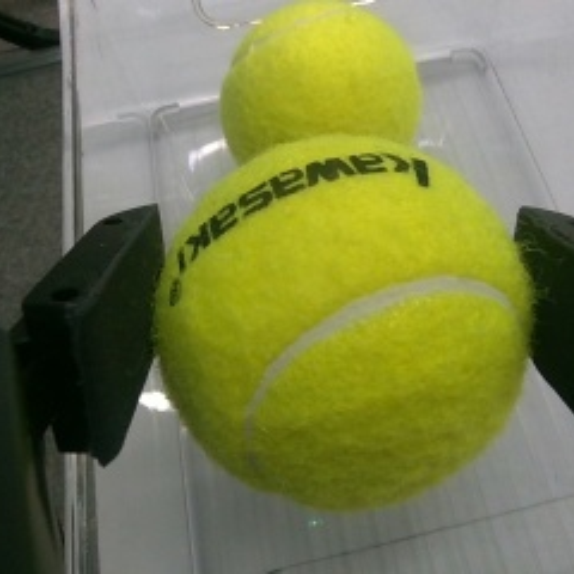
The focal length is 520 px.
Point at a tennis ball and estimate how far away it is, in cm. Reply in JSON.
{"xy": [343, 297], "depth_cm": 7.6}
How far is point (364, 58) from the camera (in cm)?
15.2
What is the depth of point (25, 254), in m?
0.976
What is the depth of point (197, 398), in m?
0.089
